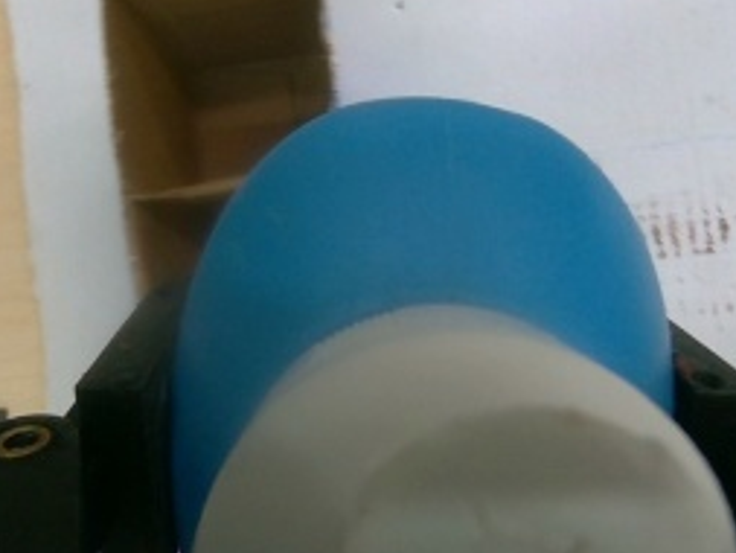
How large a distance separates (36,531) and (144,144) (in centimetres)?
25.6

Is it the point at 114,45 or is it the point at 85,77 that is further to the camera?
the point at 85,77

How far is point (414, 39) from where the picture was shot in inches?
16.97

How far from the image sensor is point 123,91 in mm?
268

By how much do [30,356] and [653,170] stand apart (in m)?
0.463

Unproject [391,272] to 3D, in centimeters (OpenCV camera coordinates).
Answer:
(0.3, -0.1, 8.2)

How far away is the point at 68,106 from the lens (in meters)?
0.419

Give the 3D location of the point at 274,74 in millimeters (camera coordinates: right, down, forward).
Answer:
(-59, -128, 397)

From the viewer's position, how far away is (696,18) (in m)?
0.442

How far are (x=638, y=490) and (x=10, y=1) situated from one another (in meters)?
0.486

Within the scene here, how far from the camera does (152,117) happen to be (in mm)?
309

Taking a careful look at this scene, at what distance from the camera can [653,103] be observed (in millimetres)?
446

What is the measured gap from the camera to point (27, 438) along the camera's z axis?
0.249 ft

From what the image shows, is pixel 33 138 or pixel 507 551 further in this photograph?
pixel 33 138

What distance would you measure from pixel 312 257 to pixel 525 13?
406 millimetres

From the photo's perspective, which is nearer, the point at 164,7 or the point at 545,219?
the point at 545,219

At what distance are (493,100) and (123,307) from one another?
0.294 meters

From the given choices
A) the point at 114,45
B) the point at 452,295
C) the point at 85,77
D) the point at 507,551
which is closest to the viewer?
the point at 507,551

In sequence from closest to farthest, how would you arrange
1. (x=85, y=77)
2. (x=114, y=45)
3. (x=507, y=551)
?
(x=507, y=551) → (x=114, y=45) → (x=85, y=77)

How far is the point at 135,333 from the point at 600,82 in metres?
0.422

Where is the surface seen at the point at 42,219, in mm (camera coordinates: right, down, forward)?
(-229, -40, 428)

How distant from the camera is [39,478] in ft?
0.225

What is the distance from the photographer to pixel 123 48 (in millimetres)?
272
